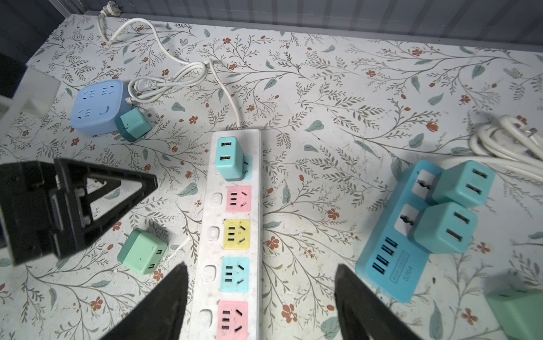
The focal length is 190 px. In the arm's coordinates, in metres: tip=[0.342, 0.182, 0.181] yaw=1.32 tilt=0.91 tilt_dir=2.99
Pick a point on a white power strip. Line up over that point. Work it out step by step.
White power strip: at (227, 294)
Going straight down, the gripper lands at: (274, 265)
Gap right in the picture ≈ -0.053 m
Gap up in the picture ≈ -0.026 m
Picture right, in the arm's axes = (cos(yaw), sin(yaw)) = (cos(1.32), sin(1.32)) = (0.248, 0.969)
Picture up, in the arm's axes = (-sin(yaw), cos(yaw)) = (-0.969, 0.248)
Move = gap right × picture right + gap up × picture up = -0.053 × (0.248, 0.969) + (-0.026) × (-0.969, 0.248) = (0.012, -0.058) m
Goal = tip + move = (0.342, 0.182) + (0.012, -0.058) = (0.354, 0.124) m
Length of the move = √(0.012² + (-0.058)²) = 0.059 m
Lined up to begin with (within 0.02 m)? 0.059 ≥ 0.02, so no
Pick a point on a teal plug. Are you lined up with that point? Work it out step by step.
Teal plug: at (445, 225)
Going straight down, the gripper lands at: (274, 265)
Gap right in the picture ≈ 0.162 m
Gap up in the picture ≈ 0.032 m
Picture right, in the arm's axes = (cos(yaw), sin(yaw)) = (cos(1.32), sin(1.32)) = (0.248, 0.969)
Picture up, in the arm's axes = (-sin(yaw), cos(yaw)) = (-0.969, 0.248)
Move = gap right × picture right + gap up × picture up = 0.162 × (0.248, 0.969) + 0.032 × (-0.969, 0.248) = (0.009, 0.165) m
Goal = tip + move = (0.342, 0.182) + (0.009, 0.165) = (0.351, 0.347) m
Length of the move = √(0.009² + 0.165²) = 0.165 m
Lined up (within 0.02 m)? 0.165 ≥ 0.02, so no
